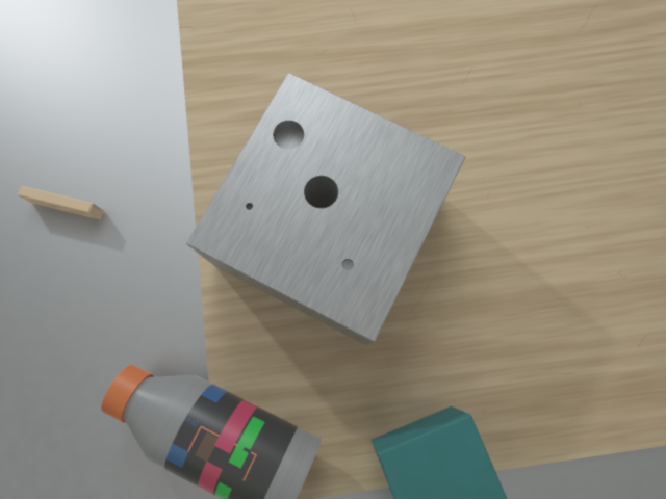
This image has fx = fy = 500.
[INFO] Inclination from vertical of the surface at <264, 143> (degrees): 90
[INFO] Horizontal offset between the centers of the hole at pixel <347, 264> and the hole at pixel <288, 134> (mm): 81
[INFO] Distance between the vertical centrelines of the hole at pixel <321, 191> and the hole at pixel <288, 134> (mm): 39
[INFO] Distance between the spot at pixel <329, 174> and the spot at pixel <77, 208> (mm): 173
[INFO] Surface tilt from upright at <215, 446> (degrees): 85
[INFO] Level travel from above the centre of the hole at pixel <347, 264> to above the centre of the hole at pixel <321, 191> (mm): 43
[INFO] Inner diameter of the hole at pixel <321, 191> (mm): 19
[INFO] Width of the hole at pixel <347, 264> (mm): 6
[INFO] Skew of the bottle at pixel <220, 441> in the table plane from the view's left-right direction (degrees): 26
